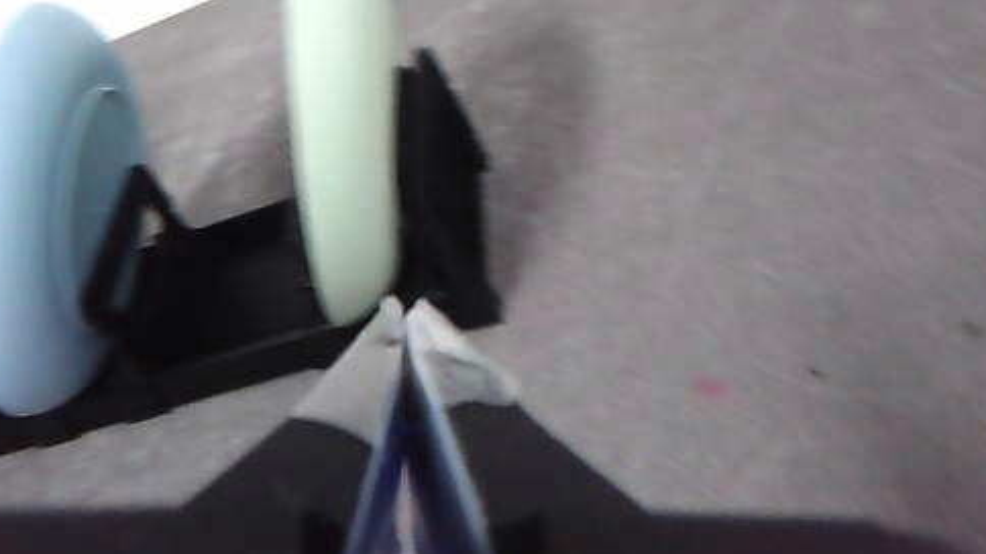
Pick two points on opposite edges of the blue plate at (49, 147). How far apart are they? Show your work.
True span ≈ 18.1 cm
Edges: (0, 410), (77, 16)
Span in pixels = √((77 - 0)² + (410 - 16)²) = 401 px
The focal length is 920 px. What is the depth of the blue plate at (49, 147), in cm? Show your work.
Distance = focal length × true span / span in pixels = 920 × 18.1 / 401 = 41.5 cm
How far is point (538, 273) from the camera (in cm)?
41.7
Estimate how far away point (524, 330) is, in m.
0.40
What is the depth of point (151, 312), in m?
0.48
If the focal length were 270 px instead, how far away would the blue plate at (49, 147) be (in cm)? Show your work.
Distance = focal length × true span / span in pixels = 270 × 18.1 / 401 = 12.2 cm
